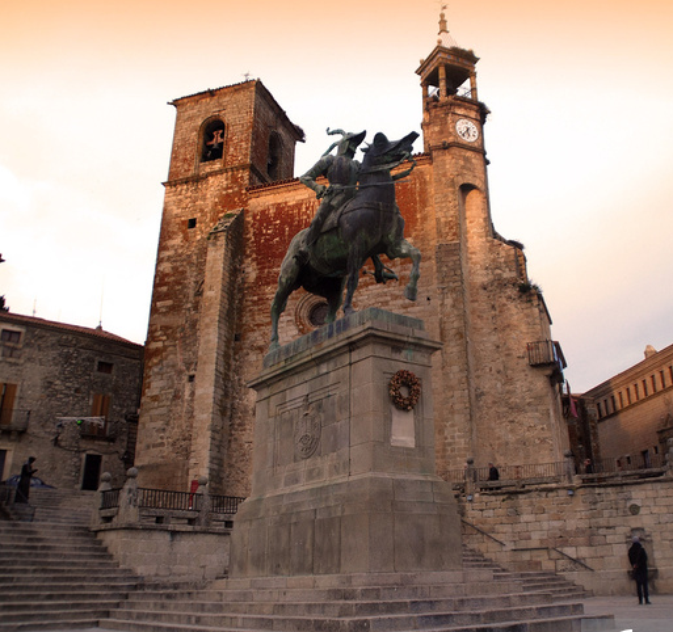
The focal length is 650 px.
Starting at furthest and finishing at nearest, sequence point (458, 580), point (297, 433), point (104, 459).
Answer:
point (104, 459) > point (297, 433) > point (458, 580)

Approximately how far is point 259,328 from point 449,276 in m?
8.09

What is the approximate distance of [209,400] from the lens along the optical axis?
80.2 feet

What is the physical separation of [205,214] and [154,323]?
18.0ft

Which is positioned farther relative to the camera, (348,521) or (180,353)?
(180,353)

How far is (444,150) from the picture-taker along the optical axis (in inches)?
1023

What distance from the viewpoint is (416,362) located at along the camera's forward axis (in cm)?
882

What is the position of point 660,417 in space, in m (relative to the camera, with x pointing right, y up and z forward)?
(21.39, -6.70, 41.30)

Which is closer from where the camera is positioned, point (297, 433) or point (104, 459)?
point (297, 433)

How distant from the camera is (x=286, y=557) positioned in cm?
852

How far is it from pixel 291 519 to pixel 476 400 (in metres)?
15.7

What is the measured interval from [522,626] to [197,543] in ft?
37.0

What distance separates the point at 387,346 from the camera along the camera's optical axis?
339 inches

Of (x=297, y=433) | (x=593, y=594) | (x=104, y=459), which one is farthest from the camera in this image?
(x=104, y=459)

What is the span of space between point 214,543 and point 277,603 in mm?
9627

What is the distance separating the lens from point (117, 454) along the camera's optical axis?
31232mm

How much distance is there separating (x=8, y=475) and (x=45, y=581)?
18.5 m

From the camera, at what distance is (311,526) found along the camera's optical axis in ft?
27.0

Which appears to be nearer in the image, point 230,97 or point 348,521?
point 348,521

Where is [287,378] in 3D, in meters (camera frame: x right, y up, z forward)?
(-0.74, -0.97, 10.03)

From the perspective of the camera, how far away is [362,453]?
8.05 meters

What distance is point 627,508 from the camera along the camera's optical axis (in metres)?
16.8

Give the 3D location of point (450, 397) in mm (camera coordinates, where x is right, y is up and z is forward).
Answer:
(3960, -2840, 22112)
